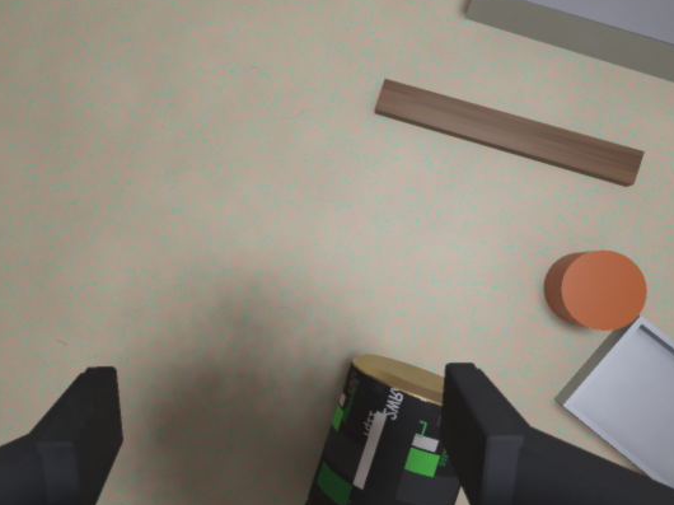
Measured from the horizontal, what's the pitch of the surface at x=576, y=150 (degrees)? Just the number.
0
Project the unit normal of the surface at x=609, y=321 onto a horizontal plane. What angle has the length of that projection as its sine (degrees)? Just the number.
0
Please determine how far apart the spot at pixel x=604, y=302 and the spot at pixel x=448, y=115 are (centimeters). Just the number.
13.5
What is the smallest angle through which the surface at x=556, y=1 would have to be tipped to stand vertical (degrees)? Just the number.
89
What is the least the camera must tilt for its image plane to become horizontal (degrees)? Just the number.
4
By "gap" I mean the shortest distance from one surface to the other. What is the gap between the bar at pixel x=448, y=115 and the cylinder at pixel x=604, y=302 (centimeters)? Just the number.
4.3
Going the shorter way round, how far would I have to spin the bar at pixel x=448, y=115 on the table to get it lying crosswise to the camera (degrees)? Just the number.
18
